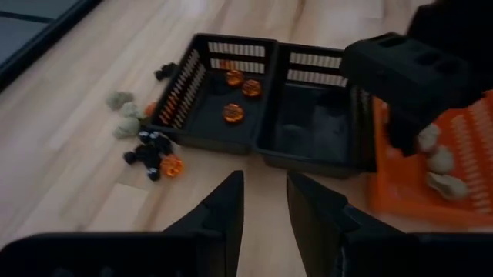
Are my fingertips within 0.6m of the loose scatter at (146, 142)? Answer in JSON. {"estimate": true}
